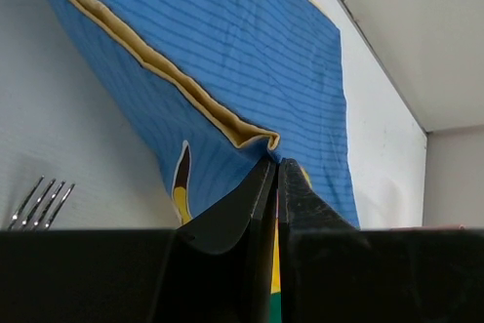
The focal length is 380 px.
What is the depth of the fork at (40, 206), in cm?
23.2
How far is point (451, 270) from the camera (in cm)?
3.2
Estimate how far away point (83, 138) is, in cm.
27.1
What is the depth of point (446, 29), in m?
0.703
